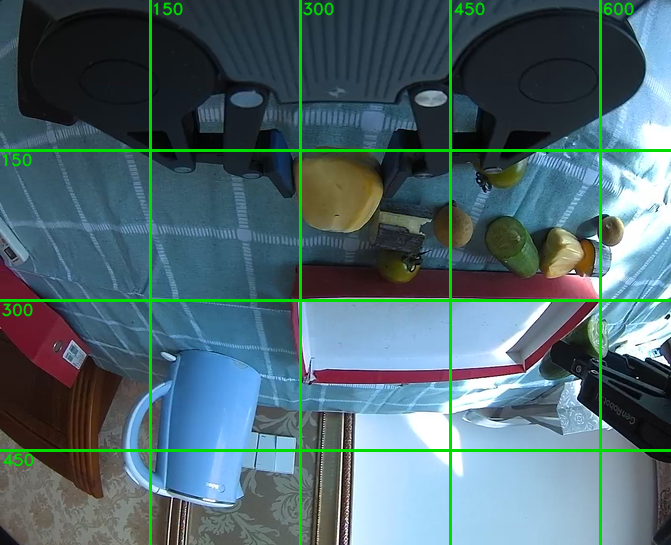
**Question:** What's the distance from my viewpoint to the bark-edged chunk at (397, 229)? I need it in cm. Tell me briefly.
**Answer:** 20 centimeters, roughly.

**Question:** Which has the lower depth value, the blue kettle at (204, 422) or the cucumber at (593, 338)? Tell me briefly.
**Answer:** The cucumber, I think.

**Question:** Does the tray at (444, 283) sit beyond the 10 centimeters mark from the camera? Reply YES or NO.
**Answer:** YES.

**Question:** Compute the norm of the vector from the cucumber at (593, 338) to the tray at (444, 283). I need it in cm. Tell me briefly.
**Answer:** Roughly 13 centimeters in a straight line.

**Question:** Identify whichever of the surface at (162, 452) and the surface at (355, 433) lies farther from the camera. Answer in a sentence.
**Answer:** The surface at (355, 433) sits farther back.

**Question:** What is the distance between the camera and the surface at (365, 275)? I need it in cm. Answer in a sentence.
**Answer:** It's roughly 26 centimeters from the lens.

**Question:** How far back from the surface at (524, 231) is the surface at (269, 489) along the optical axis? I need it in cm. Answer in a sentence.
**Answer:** The surface at (269, 489) sits 35 centimeters further back.

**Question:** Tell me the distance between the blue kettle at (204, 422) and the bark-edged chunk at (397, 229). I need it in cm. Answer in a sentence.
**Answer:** The distance is about 38 centimeters.

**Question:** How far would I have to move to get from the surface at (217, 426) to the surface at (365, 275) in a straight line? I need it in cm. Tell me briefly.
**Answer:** Just about 32 centimeters.

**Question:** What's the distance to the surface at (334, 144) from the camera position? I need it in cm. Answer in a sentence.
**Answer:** That's 19 centimeters.

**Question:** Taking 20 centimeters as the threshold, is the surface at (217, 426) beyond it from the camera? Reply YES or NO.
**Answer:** YES.

